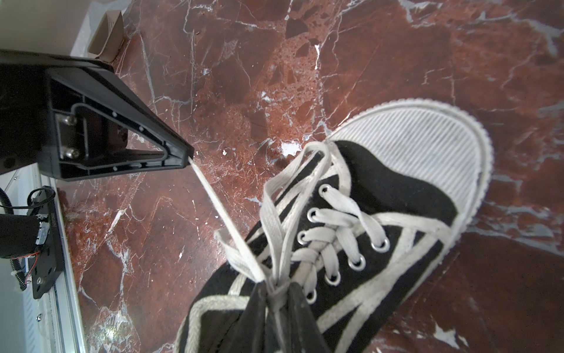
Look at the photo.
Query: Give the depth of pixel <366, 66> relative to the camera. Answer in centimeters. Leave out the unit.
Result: 17.2
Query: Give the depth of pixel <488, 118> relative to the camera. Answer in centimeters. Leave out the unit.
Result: 12.9
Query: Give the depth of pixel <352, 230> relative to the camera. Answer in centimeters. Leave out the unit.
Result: 10.8
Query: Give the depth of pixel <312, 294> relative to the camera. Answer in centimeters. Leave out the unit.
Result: 10.0
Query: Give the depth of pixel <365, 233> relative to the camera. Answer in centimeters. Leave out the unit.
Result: 10.5
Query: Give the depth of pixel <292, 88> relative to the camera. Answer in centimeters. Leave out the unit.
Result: 20.1
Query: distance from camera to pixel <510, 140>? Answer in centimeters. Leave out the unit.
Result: 12.2
